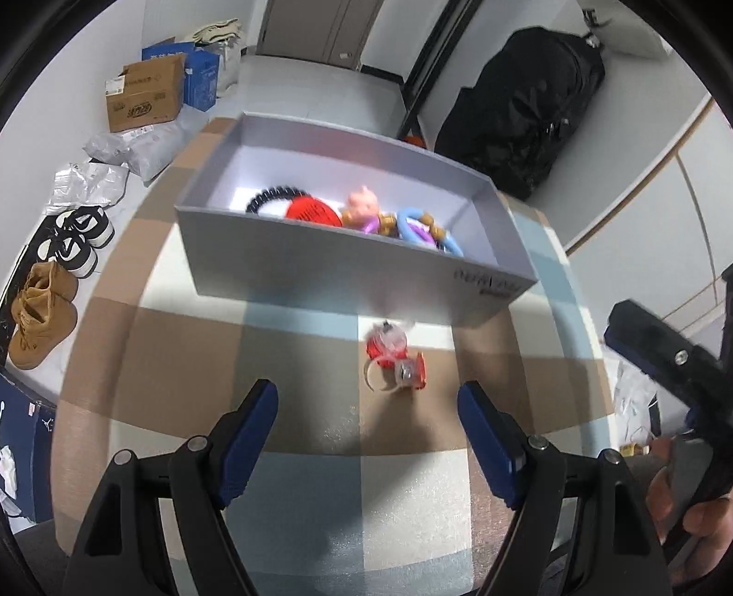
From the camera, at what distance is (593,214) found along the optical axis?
1.139ft

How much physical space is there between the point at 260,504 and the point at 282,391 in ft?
0.185

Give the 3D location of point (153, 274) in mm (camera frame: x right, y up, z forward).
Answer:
(-124, 15, 132)

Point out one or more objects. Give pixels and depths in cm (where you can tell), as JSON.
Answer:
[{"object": "red round badge", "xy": [314, 213], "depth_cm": 17.6}, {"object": "grey open box", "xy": [321, 271], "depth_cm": 12.7}, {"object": "black bag", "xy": [520, 108], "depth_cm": 34.6}, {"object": "black bead bracelet", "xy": [270, 196]}]

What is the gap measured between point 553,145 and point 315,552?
0.591m

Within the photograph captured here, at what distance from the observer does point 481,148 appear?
446mm

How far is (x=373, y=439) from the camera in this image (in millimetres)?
129

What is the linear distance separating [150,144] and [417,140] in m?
1.020

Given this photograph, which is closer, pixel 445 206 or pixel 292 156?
pixel 292 156

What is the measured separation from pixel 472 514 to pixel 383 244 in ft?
0.497

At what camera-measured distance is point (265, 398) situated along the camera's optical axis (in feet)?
0.295

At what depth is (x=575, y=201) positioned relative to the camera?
0.387 meters

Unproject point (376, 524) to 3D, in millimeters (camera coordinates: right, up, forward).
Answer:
(5, -108, 105)

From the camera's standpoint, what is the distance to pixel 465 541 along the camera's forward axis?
0.107 meters

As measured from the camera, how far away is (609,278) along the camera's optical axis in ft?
1.546

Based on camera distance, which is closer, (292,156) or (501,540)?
(501,540)

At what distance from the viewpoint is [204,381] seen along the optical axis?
0.116m

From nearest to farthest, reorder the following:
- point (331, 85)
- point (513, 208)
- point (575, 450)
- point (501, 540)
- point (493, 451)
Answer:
point (493, 451)
point (501, 540)
point (575, 450)
point (513, 208)
point (331, 85)
